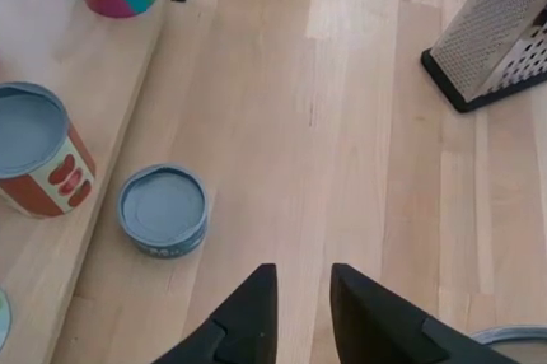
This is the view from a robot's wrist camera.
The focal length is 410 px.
If this photo were flipped top to bottom, which half would the box grater appear in, left or right?
[A] left [B] right
Answer:
[B] right
Where should a robot be, left or right of the box grater, to push it away from the side edge of the picture it's nearest?
[A] left [B] right
Answer:
[B] right
